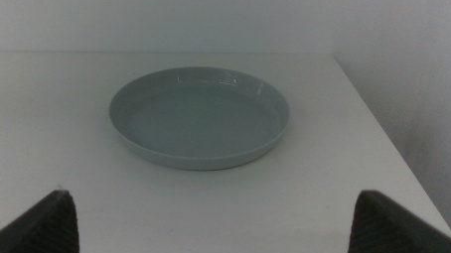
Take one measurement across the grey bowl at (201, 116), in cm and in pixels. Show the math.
Physical size ≈ 18.0 cm
Edge pixels: (111, 119), (287, 119)
Size in the image = 287 − 111 = 176 px
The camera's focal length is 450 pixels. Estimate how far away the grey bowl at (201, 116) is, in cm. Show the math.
Distance from the camera = focal length × physical size / size in the image = 450 × 18.0 / 176 = 46.0 cm
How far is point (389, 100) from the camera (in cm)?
69.8
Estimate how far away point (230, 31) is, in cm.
63.9
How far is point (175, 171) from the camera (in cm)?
40.7
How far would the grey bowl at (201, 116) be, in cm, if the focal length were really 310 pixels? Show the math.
Distance from the camera = focal length × physical size / size in the image = 310 × 18.0 / 176 = 31.7 cm
